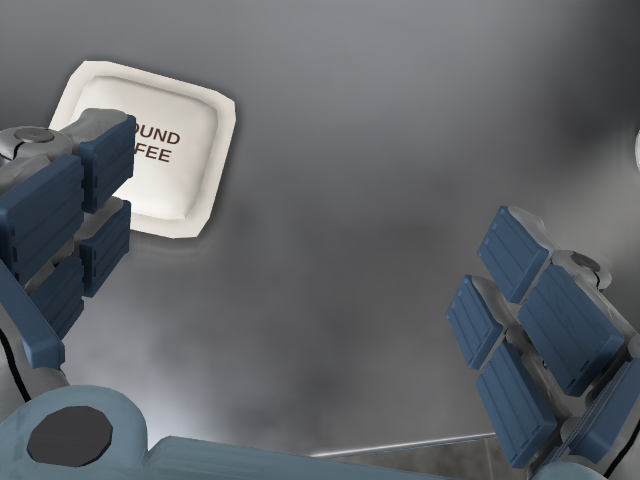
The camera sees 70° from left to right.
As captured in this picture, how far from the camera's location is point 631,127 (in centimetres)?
34.3

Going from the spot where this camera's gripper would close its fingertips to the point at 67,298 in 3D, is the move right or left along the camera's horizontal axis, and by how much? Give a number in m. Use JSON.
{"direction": "left", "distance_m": 0.060}

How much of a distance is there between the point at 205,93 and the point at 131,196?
0.08 meters

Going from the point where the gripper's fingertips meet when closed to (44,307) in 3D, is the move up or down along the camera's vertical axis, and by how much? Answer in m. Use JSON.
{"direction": "down", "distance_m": 0.018}

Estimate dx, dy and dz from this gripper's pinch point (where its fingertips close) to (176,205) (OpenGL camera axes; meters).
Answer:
(-0.073, 0.016, -0.092)

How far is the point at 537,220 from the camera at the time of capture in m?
0.14

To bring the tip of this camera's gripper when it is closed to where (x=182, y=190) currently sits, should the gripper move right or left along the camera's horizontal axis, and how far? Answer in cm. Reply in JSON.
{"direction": "left", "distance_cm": 7.0}

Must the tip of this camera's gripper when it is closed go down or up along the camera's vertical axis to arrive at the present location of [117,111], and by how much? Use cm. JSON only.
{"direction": "up", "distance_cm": 3.3}

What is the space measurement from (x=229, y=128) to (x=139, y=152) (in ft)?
0.17

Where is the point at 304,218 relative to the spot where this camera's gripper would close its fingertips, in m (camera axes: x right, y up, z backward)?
(-0.006, 0.010, -0.121)

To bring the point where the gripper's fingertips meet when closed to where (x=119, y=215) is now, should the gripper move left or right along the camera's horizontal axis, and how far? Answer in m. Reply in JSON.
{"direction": "left", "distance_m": 0.057}

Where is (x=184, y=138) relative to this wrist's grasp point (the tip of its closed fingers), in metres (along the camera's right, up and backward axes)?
(-0.071, 0.053, -0.101)

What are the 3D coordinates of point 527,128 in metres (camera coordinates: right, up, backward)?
(0.147, 0.079, -0.322)

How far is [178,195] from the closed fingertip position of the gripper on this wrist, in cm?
11.9

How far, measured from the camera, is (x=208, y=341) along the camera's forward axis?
0.24 meters

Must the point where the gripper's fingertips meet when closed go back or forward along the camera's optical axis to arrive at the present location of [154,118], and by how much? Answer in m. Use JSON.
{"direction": "forward", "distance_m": 0.101}

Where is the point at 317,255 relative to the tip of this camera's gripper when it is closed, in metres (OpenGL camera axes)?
(0.002, -0.012, -0.117)

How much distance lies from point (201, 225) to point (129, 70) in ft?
0.34

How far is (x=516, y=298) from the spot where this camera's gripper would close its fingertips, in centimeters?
6.6

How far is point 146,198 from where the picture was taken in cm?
23.7
